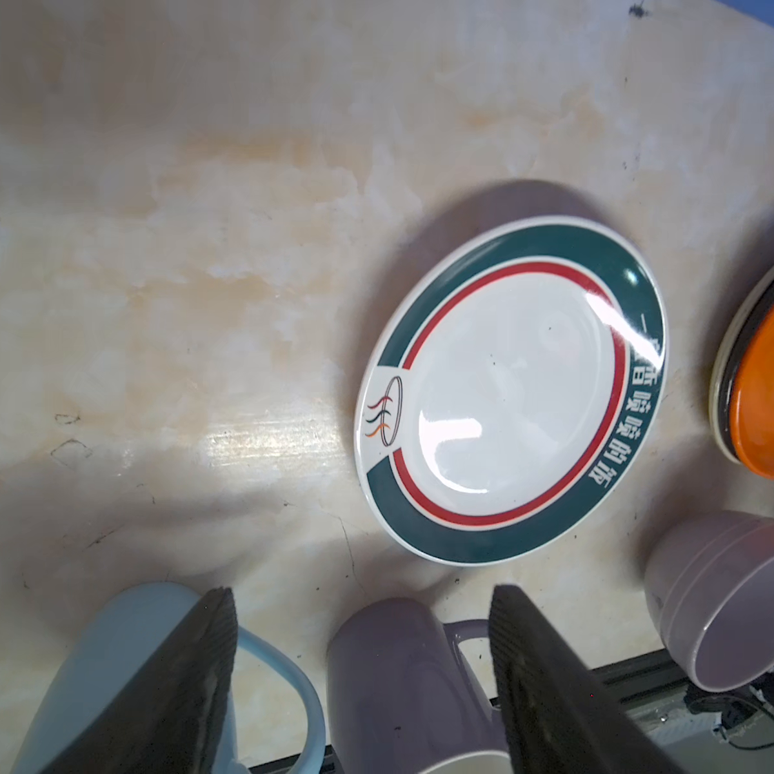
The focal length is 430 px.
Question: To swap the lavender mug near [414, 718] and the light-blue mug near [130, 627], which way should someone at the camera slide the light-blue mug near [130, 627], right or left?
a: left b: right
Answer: b: right

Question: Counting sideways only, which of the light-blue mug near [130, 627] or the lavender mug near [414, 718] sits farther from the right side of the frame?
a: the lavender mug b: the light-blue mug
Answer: b: the light-blue mug

